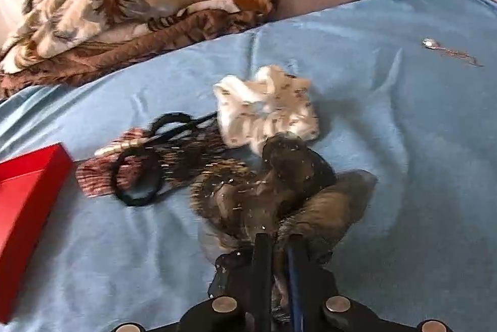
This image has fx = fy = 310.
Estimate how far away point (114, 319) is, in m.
0.184
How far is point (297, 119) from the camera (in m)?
0.267
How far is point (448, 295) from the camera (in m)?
0.148
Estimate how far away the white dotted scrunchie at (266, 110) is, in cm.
27.8
